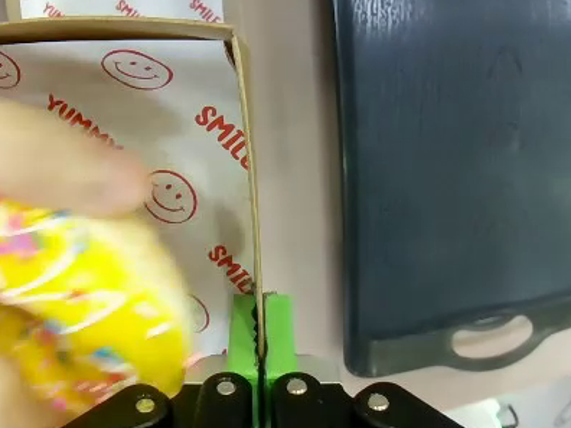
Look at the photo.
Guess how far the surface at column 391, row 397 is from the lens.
around 10.0 cm
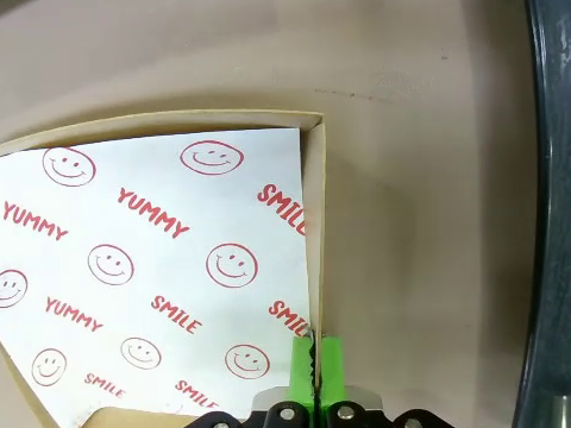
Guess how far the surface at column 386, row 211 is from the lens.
around 13.3 cm
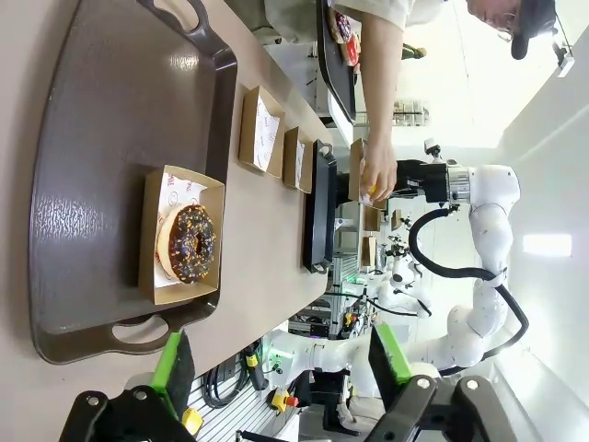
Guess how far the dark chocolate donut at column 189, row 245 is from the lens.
around 36.9 cm
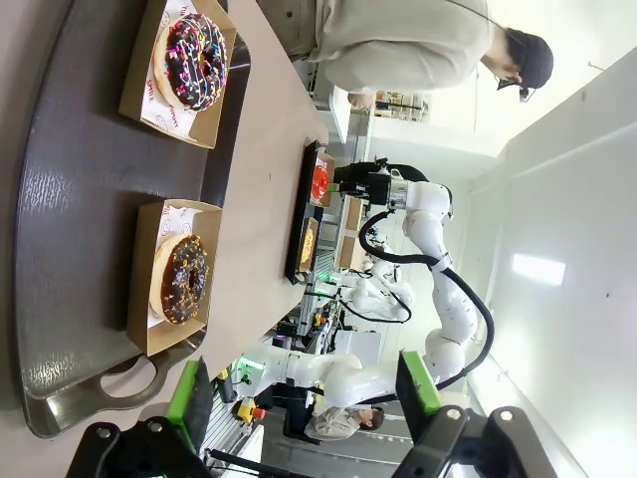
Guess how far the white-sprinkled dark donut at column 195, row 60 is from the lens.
around 27.9 cm
